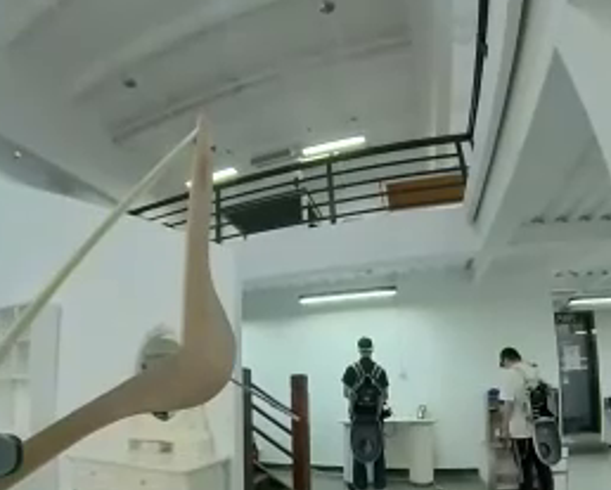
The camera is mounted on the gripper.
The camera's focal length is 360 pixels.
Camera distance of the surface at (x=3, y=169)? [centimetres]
546.2 cm.
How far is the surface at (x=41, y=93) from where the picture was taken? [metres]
5.260 m.
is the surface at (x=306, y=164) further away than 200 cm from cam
Yes.
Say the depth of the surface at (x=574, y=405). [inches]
190.5 in.
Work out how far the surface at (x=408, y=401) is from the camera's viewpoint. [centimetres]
411.8 cm.
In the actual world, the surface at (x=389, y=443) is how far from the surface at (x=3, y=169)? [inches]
311.2 in.
